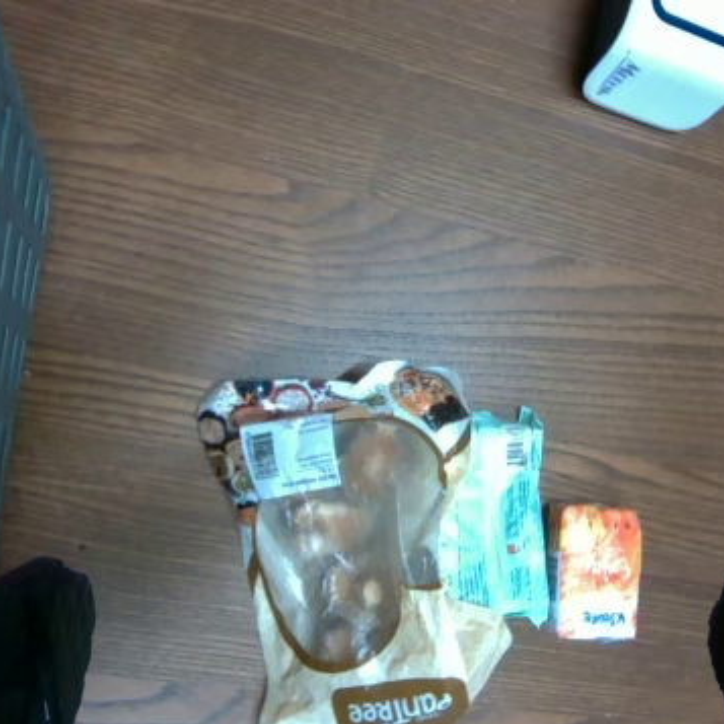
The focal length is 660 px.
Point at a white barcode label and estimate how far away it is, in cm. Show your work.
Location: (293, 463)
Edge pixels: (246, 463), (332, 450)
Size in the image = √((332 - 246)² + (463 - 450)²) = 87 px
True size ≈ 4.6 cm
Distance from the camera = focal length × true size / size in the image = 660 × 4.6 / 87 = 34.9 cm
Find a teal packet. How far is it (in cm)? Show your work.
Location: (489, 534)
Edge pixels: (487, 413), (495, 608)
Size in the image = √((495 - 487)² + (608 - 413)²) = 195 px
True size ≈ 10.9 cm
Distance from the camera = focal length × true size / size in the image = 660 × 10.9 / 195 = 36.9 cm
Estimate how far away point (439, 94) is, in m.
0.41
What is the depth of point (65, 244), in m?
0.35
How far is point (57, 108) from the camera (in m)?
0.35
